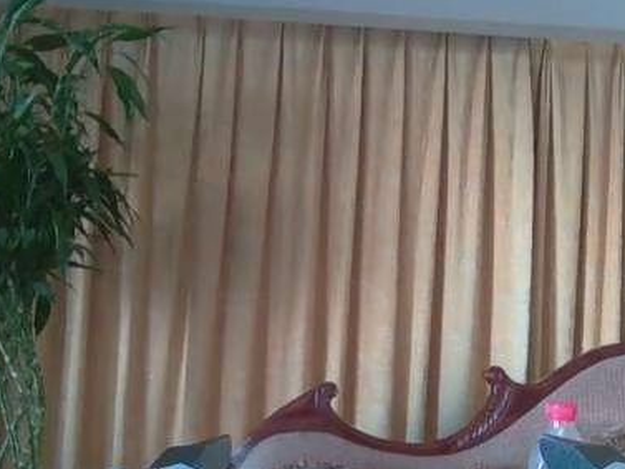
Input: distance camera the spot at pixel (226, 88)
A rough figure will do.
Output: 2.8 m
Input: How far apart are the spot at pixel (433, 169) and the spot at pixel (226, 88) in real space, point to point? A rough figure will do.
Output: 0.9 m
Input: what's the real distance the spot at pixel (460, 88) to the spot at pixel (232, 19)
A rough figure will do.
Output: 1.0 m
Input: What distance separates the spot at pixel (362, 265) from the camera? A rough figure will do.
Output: 2.7 m
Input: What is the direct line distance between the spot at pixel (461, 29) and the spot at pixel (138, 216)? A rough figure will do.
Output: 1.6 m
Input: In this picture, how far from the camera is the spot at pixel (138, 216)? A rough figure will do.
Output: 2.8 m
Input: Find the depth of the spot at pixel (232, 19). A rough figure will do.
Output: 2.9 m
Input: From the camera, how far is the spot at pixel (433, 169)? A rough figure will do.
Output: 2.8 m
